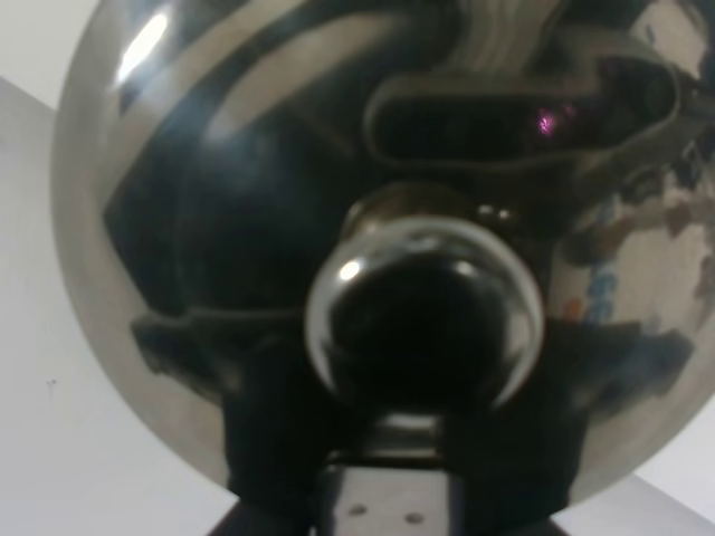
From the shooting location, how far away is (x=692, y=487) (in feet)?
1.204

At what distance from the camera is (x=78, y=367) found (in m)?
0.380

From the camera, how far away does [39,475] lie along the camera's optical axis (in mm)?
357

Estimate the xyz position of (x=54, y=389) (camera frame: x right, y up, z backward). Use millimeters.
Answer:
(-165, -68, -375)

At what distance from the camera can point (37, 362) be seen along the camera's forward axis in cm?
37.6

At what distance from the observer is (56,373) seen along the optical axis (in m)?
0.377

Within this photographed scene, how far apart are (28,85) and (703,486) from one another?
1.316ft

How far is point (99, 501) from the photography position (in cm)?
35.9

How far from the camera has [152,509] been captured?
1.191 feet

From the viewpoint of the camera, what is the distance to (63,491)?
14.03 inches

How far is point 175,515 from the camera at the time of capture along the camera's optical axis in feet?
1.197

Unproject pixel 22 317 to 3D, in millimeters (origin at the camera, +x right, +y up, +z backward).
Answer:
(-184, -29, -380)

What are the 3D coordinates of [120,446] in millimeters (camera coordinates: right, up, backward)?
(-128, -98, -372)
